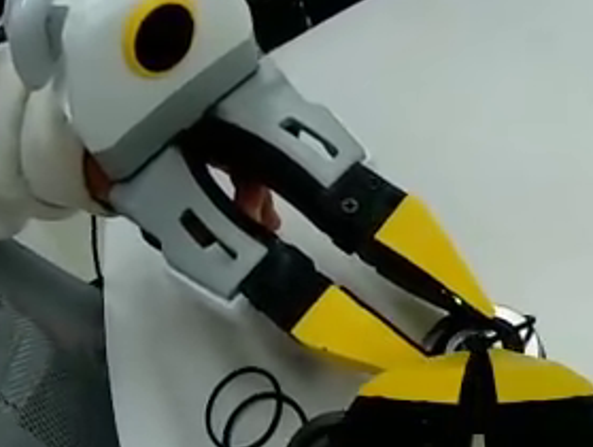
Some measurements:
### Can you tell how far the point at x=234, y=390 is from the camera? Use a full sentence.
The point at x=234, y=390 lies at roughly 0.201 m from the camera.

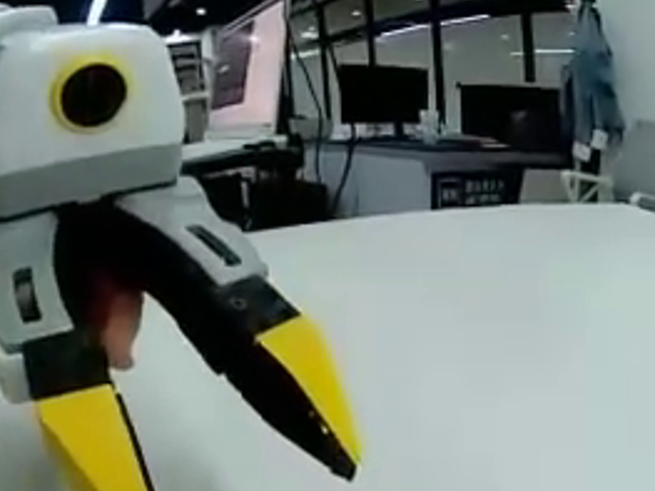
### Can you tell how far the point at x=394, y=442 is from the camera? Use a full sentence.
The point at x=394, y=442 lies at roughly 0.240 m from the camera.

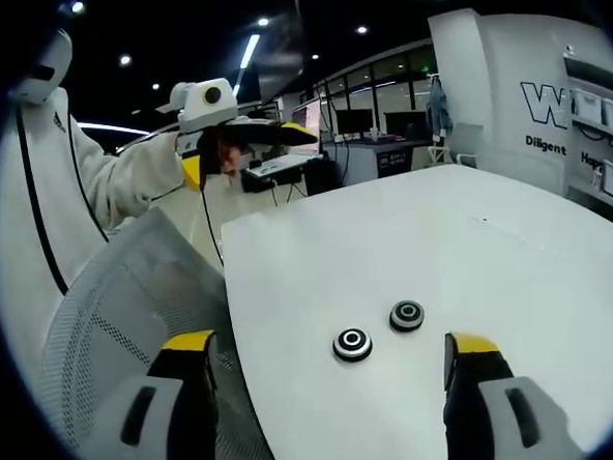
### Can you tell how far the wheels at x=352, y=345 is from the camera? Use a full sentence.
The wheels at x=352, y=345 lies at roughly 0.210 m from the camera.

